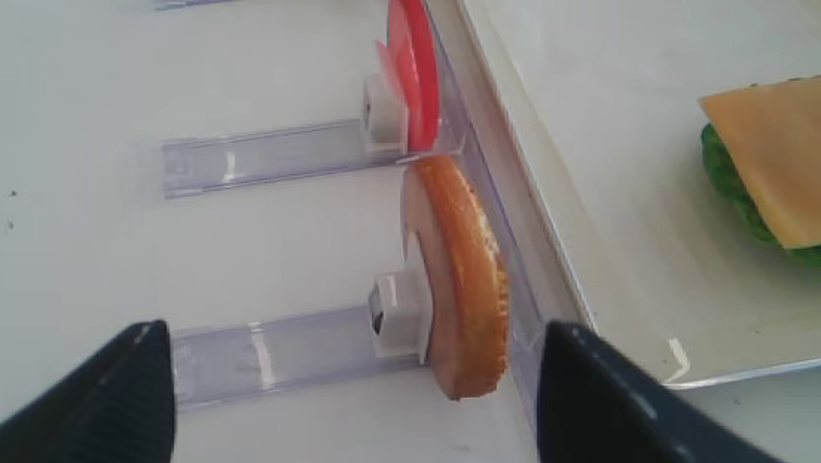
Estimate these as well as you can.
[request] Need to know how long the outer slice at (442, 213) is before moving on. Measure in millimetres. No need to be exact. Tell me briefly.
[reply] It comes to about 89 millimetres.
[request] Do you think the cheese slice at (769, 125) or the outer slice at (442, 213) is closer to the camera? Tell me briefly.
[reply] The outer slice, it seems.
